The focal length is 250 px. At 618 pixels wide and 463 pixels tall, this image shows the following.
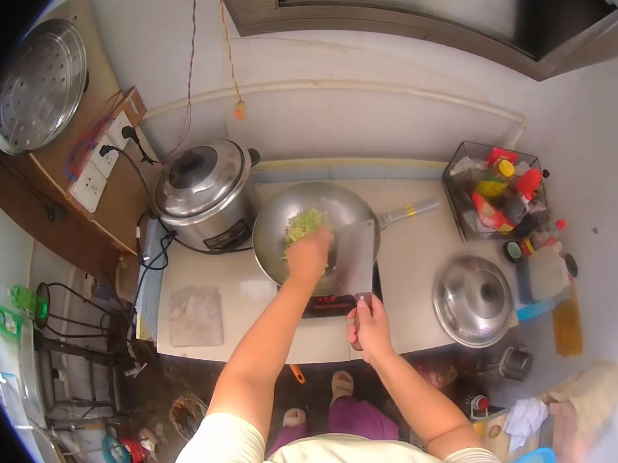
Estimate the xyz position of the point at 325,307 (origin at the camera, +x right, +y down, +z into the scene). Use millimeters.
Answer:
(41, 198, 619)

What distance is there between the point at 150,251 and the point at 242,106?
19.86 inches

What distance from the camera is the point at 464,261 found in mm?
733

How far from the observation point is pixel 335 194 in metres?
0.63

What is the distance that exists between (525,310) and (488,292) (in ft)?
0.72

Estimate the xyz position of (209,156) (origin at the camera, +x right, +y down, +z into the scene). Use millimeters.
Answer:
(-246, -182, 549)

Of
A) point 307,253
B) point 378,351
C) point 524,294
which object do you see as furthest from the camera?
point 524,294

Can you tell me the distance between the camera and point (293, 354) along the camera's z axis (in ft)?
2.24

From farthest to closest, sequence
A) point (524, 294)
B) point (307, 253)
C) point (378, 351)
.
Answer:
1. point (524, 294)
2. point (307, 253)
3. point (378, 351)

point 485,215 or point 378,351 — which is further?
point 485,215

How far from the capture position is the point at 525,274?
569 mm

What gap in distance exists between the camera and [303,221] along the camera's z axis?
690mm

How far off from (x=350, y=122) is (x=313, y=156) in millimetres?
180

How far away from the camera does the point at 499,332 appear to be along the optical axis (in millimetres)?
550

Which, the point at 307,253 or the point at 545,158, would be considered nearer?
the point at 307,253

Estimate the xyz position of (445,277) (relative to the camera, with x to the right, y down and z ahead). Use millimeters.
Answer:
(427, 145, 677)

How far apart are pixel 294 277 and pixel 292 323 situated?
0.08 meters

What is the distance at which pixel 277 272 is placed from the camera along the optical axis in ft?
2.03

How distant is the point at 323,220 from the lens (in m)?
0.71

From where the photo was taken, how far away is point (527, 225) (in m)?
0.59

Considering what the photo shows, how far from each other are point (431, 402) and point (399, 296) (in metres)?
0.52

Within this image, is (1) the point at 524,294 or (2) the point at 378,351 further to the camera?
(1) the point at 524,294

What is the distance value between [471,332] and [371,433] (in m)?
0.44
